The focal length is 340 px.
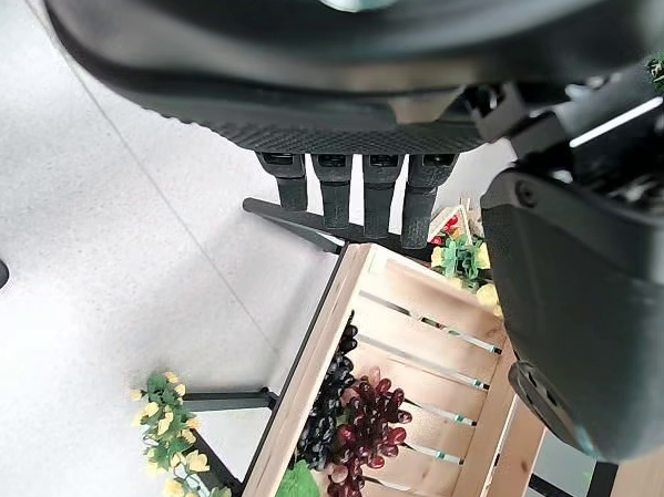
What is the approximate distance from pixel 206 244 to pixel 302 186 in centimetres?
58.3

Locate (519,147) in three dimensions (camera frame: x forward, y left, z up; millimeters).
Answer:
(61, -35, 19)

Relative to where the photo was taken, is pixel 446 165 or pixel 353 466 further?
pixel 353 466

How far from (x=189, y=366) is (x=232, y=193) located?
0.37 metres

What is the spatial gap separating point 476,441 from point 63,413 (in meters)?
0.68

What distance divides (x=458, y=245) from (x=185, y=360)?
1.965ft

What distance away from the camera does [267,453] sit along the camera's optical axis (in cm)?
41.1

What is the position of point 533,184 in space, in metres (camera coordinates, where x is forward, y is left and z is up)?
(0.058, -0.036, 0.012)

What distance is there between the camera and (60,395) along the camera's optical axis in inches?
22.38

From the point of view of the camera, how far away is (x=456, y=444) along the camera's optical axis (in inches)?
21.11

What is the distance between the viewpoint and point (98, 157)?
0.54 meters

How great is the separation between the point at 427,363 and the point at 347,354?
0.14 meters

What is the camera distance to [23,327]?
0.52 metres

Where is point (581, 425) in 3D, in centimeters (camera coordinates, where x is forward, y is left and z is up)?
(7.4, -5.8, -4.1)

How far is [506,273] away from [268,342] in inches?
32.90

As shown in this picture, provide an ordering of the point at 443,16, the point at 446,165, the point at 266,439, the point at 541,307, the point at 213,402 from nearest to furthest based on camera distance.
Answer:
the point at 443,16 < the point at 541,307 < the point at 446,165 < the point at 266,439 < the point at 213,402

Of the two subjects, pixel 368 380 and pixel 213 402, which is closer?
pixel 368 380

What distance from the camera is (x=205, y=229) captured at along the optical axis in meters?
0.68

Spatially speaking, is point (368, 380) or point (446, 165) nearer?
point (446, 165)

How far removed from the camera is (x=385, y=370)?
514 mm

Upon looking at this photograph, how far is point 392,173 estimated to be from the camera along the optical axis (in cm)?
12.8

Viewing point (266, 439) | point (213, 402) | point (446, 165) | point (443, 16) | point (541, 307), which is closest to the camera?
point (443, 16)

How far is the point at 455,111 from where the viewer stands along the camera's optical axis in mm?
68
